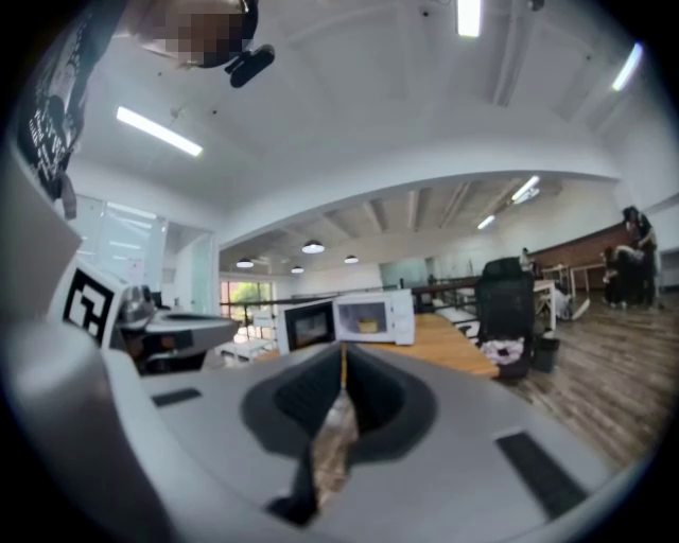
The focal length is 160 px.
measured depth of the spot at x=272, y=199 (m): 2.33
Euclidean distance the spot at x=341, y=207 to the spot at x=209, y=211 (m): 2.76
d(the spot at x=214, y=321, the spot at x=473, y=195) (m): 5.53
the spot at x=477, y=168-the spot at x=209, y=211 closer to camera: spot at x=477, y=168
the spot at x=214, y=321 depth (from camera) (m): 0.14
